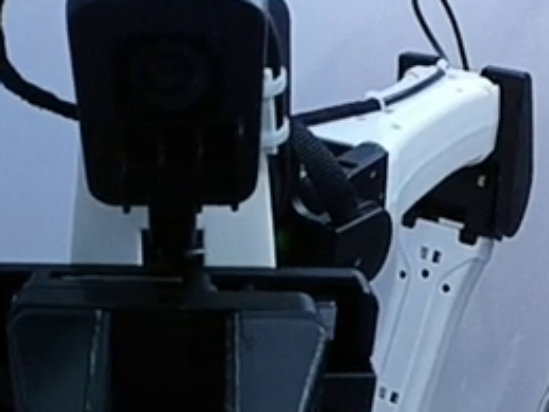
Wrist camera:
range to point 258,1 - 130 millimetres
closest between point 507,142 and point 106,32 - point 106,32
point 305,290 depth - 186 millimetres
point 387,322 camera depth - 517 millimetres
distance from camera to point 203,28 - 128 millimetres
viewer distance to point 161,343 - 159 millimetres
